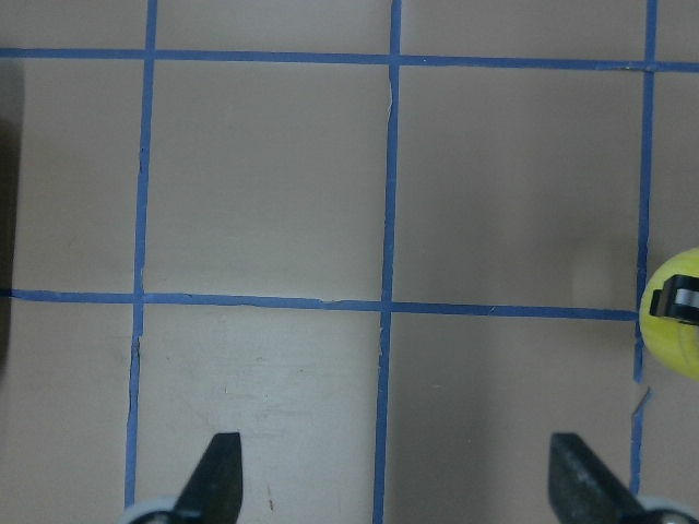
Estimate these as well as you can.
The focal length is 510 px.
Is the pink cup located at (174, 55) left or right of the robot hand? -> I don't see the pink cup anywhere in the frame.
